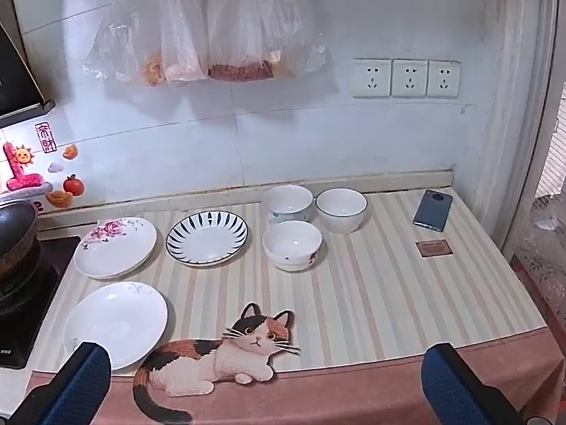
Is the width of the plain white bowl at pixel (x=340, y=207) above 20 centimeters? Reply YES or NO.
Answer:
NO.
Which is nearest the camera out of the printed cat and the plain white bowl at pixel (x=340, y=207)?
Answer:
The printed cat.
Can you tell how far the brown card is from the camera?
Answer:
75.4 centimeters.
